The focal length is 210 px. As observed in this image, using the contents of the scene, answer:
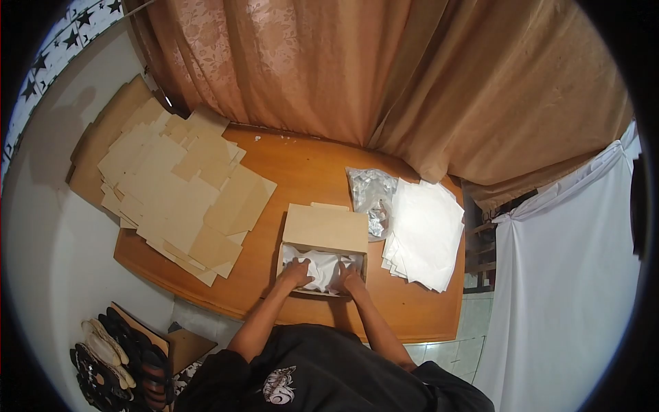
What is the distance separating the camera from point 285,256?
2.126 feet

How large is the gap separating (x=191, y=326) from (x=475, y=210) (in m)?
2.420

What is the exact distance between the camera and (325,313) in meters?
0.637

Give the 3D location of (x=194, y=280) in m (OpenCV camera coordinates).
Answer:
(-0.457, 0.261, 0.613)

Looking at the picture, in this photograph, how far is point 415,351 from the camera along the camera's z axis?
1.208m

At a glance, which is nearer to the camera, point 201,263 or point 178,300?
point 201,263

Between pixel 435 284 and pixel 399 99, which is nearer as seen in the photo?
pixel 399 99

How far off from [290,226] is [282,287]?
20.7cm

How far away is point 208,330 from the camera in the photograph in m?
1.098

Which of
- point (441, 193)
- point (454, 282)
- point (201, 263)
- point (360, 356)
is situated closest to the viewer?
point (360, 356)

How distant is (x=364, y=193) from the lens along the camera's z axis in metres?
0.764

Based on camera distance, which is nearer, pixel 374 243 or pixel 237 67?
pixel 237 67

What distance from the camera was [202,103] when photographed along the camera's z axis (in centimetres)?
74.1

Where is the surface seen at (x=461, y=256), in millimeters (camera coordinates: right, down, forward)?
(592, 214, 751)

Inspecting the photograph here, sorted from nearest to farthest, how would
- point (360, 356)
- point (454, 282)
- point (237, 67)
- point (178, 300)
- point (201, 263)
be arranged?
point (360, 356), point (237, 67), point (201, 263), point (454, 282), point (178, 300)

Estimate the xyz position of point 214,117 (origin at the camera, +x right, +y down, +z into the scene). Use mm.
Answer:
(-484, -399, 790)

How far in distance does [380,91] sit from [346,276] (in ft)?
1.877

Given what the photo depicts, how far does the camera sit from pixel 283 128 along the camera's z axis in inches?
34.71

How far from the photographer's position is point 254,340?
0.367 meters

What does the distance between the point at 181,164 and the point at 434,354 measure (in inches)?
77.10

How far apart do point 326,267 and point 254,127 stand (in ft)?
2.183

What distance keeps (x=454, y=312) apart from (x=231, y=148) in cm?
113.3

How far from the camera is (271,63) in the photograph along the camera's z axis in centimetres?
48.6
